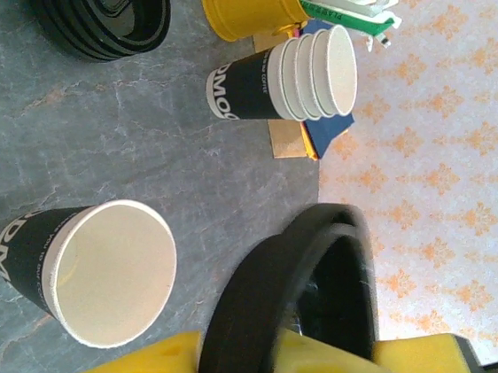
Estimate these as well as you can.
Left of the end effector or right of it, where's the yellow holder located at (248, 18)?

right

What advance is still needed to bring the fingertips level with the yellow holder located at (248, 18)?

about 0.393 meters

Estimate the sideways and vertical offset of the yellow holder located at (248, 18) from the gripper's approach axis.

right by 0.014 meters / up by 0.101 meters

